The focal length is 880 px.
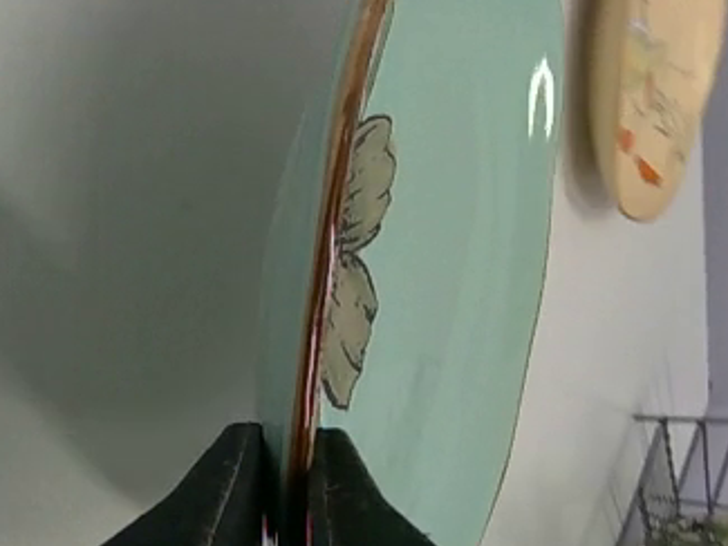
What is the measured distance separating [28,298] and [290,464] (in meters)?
0.090

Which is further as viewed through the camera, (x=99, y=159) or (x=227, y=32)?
(x=227, y=32)

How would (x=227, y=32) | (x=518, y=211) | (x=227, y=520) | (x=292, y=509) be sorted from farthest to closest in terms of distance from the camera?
(x=518, y=211) → (x=227, y=32) → (x=292, y=509) → (x=227, y=520)

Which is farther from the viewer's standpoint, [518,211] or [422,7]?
[518,211]

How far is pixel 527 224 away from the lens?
0.824 feet

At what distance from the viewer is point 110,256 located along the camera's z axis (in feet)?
0.662

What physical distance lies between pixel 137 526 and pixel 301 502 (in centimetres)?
3.2

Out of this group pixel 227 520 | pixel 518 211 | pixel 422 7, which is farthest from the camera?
pixel 518 211

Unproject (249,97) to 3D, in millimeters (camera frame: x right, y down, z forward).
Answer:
(-30, -46, 235)

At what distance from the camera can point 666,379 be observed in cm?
76.9

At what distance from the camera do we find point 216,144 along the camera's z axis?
0.744 ft

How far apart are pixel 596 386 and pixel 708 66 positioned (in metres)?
0.215

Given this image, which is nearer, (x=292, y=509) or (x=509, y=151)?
(x=292, y=509)

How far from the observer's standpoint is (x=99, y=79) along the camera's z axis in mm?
191

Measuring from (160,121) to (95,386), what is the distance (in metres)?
0.065

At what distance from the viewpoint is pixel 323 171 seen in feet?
0.401

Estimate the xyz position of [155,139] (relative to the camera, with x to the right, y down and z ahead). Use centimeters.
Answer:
(-4.9, -3.1, 20.8)

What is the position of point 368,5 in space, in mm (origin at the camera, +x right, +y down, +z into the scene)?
(0, -38, 130)

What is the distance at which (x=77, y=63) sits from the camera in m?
0.185

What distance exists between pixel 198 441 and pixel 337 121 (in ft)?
0.464

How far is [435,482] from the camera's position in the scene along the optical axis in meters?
0.229

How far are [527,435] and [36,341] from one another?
346 millimetres

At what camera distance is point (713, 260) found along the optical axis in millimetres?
864
